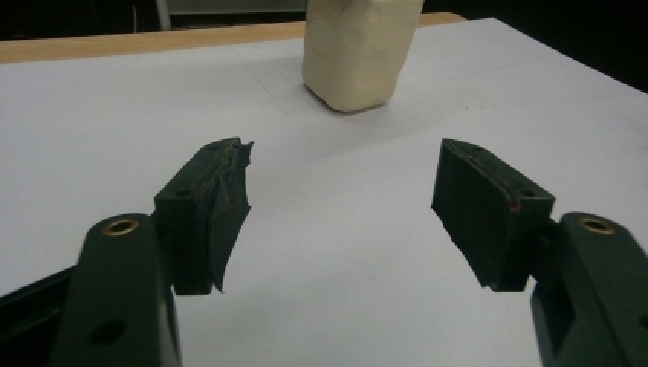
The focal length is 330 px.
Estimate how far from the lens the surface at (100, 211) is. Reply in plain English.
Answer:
Somewhere near 8 in.
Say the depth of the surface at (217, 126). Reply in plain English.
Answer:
Estimated at 11 in.
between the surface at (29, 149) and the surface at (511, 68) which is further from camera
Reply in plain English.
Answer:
The surface at (511, 68), by depth.
